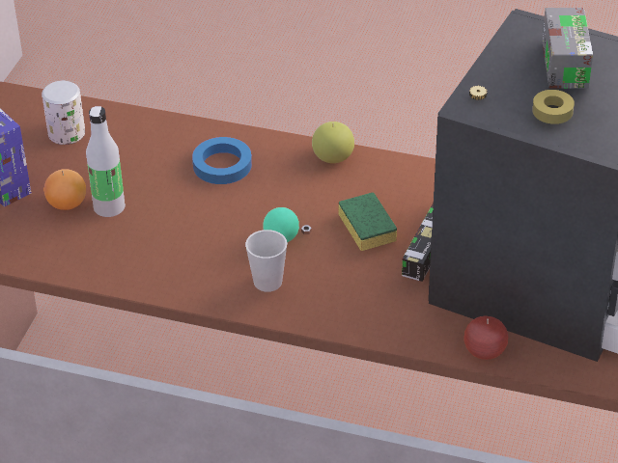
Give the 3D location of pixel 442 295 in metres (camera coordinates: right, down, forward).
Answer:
(0.236, 0.113, 2.914)

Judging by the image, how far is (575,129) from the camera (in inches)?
103.31

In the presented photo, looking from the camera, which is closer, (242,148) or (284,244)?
(284,244)

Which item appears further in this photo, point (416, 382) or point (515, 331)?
point (416, 382)

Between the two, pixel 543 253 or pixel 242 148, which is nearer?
pixel 543 253

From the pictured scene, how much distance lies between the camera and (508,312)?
9.389 feet

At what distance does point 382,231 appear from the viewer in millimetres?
3037

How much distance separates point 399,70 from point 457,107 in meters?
1.955

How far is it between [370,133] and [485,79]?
66.53 inches

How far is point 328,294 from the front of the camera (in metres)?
2.964

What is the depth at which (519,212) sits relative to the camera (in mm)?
2702

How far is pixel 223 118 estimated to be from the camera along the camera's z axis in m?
4.464

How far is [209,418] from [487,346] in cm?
49.7

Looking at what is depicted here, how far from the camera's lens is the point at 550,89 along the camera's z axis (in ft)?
8.864

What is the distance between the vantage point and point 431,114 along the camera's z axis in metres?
4.465

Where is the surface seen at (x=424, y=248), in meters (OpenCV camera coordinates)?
(0.208, 0.031, 2.984)

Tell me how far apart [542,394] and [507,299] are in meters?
0.174
